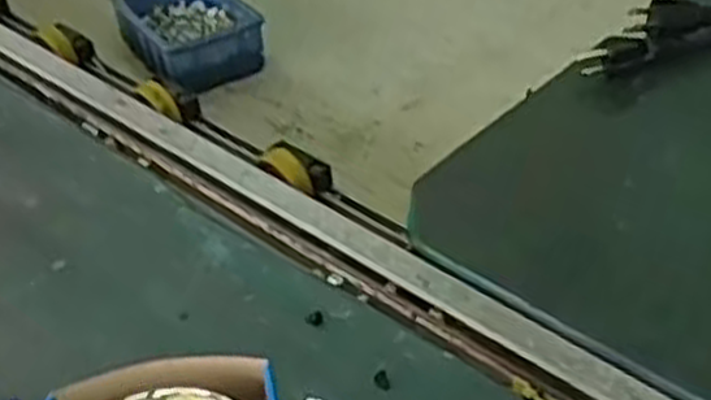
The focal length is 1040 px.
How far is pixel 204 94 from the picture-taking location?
2.904ft

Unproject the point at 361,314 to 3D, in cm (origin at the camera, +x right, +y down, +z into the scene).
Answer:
(0.4, 6.3, 57.1)

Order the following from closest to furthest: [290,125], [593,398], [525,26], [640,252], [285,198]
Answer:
[593,398], [640,252], [285,198], [290,125], [525,26]

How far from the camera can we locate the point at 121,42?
0.959m

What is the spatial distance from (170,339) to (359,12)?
0.538 metres

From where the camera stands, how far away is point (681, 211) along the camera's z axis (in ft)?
1.948

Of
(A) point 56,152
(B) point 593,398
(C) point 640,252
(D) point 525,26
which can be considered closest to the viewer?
(B) point 593,398

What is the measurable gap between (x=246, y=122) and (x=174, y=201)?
0.635 feet

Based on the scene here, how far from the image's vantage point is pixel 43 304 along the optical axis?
0.604 metres

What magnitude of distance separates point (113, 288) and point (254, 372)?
21.8 cm

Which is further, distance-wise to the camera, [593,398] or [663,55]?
[663,55]

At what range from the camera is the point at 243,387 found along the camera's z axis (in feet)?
1.351

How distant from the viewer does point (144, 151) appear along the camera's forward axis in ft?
2.353

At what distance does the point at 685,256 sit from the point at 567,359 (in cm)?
9.8

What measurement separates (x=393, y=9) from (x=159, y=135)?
1.219 feet

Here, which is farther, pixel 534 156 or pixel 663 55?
pixel 663 55

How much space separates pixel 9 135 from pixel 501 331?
39.5 centimetres

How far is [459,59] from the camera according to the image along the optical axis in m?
0.908

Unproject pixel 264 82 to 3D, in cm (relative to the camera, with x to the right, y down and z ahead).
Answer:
(-7.7, -10.0, 89.6)

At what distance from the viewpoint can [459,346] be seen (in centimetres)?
54.7

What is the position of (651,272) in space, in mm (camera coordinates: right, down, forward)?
(161, 39, 559)

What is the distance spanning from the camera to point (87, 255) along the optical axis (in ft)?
2.086

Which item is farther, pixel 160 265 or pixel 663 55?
pixel 663 55
